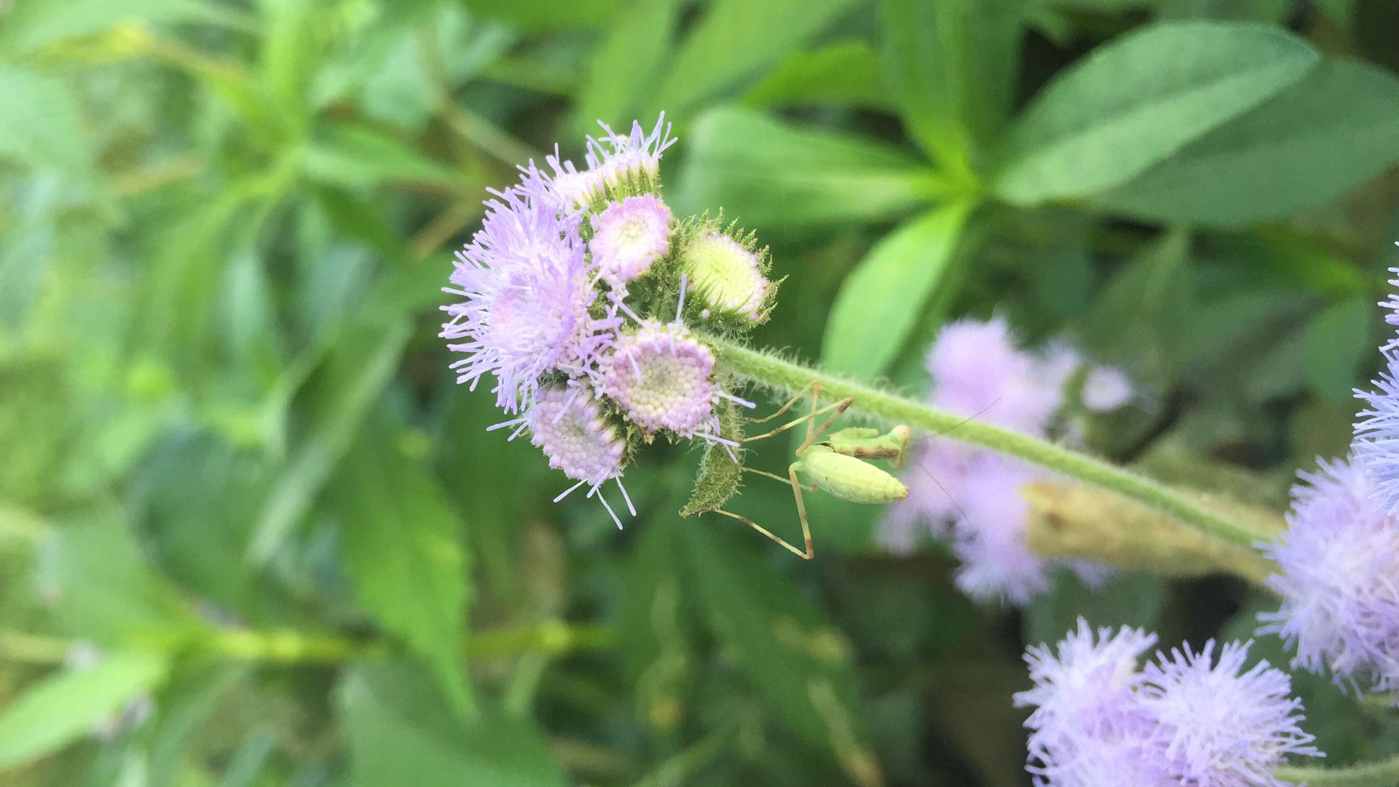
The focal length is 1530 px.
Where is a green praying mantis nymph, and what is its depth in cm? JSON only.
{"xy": [832, 462], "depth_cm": 6.7}
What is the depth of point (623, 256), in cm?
6.4
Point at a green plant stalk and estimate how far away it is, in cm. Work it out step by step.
Position in the image: (997, 441)
Endpoints: (709, 340), (1251, 538)
Size in pixels = sqrt((1251 - 709)^2 + (538 - 340)^2) = 577 px
True size ≈ 2.7 cm
Depth = focal length * true size / size in pixels = 1530 * 2.7 / 577 = 7.2 cm
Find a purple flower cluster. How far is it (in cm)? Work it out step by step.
Position in the image: (600, 308)
Endpoints: (604, 129), (607, 511)
Size in pixels = sqrt((607 - 604)^2 + (511 - 129)^2) = 382 px
True size ≈ 1.6 cm
Depth = focal length * true size / size in pixels = 1530 * 1.6 / 382 = 6.4 cm
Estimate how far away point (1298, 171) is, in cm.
9.9
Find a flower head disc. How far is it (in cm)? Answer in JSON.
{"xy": [663, 379], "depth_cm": 6.4}
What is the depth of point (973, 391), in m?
0.104
